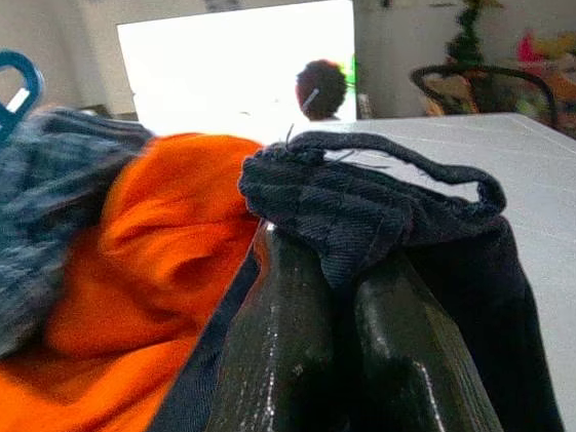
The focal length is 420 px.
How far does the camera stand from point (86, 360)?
197 mm

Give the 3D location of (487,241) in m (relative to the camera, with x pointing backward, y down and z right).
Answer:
(-0.091, 0.006, 0.044)

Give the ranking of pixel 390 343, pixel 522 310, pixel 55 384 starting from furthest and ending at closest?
pixel 55 384 > pixel 522 310 > pixel 390 343

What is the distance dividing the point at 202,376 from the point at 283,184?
0.158ft

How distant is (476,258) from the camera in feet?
0.301

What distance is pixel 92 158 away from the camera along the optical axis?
234 millimetres

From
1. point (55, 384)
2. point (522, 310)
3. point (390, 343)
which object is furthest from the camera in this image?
point (55, 384)

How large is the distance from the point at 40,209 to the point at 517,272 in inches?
8.38

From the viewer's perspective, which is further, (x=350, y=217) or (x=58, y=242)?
(x=58, y=242)

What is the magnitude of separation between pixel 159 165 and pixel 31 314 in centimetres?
9.1

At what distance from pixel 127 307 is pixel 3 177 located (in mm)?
105

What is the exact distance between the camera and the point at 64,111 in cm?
27.2

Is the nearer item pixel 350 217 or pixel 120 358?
pixel 350 217

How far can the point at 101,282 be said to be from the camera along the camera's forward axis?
21.0cm

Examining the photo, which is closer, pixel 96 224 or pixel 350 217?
pixel 350 217

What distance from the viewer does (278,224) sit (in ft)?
0.248

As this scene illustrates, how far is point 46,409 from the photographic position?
167mm

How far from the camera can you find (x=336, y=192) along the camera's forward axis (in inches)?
2.85

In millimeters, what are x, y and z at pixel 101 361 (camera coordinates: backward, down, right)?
(-196, 68, -87)

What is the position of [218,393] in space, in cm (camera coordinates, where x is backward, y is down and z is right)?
(-5.7, 2.5, -1.0)

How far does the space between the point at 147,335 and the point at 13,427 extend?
6.0 cm

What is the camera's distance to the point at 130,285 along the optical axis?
8.10 inches

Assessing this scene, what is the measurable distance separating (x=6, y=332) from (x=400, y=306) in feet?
0.656
